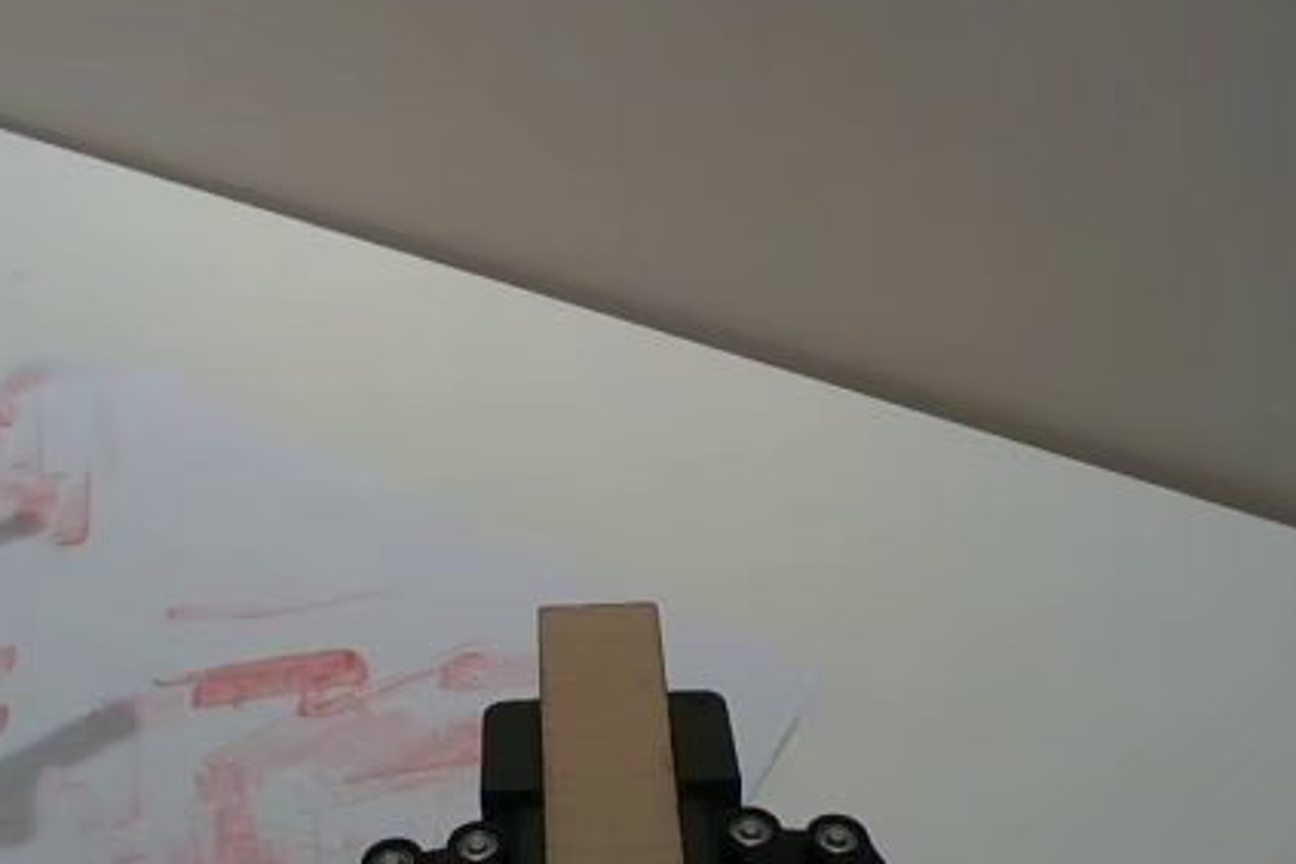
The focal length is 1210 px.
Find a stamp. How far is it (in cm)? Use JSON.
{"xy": [605, 773], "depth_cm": 15.1}
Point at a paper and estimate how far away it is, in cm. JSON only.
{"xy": [59, 733], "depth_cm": 27.5}
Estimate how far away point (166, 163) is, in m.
0.513
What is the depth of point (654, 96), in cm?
39.9
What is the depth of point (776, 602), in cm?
31.3
